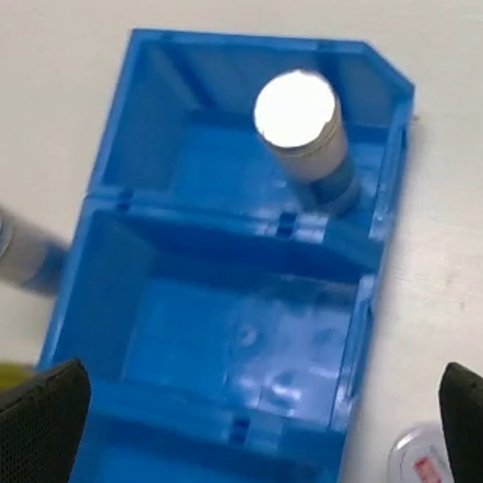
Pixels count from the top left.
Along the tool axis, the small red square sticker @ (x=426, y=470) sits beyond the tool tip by 84 mm.
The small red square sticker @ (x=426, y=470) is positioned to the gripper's right.
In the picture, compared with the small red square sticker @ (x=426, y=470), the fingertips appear higher.
